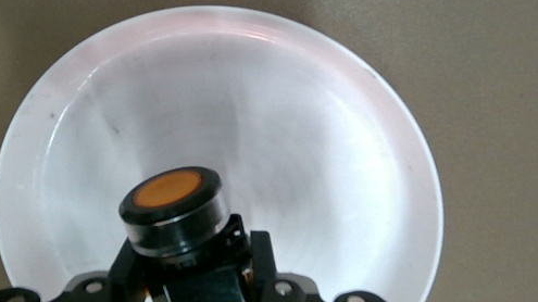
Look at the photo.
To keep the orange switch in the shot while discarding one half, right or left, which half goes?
right
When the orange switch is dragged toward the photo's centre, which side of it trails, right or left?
left
